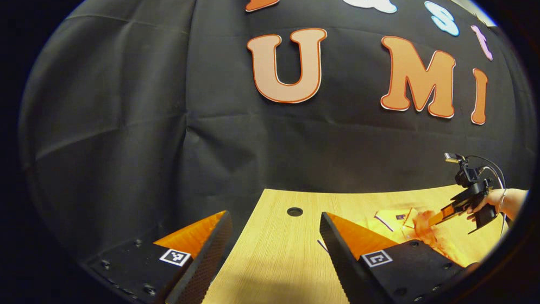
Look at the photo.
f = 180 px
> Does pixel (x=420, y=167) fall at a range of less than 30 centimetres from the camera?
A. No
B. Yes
A
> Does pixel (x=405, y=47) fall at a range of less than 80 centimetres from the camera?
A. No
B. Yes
B
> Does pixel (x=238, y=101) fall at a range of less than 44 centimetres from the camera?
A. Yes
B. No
B
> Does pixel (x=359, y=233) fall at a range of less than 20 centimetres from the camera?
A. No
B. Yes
B
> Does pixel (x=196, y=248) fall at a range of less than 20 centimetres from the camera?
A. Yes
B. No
A
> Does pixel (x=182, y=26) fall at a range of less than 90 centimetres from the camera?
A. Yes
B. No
A
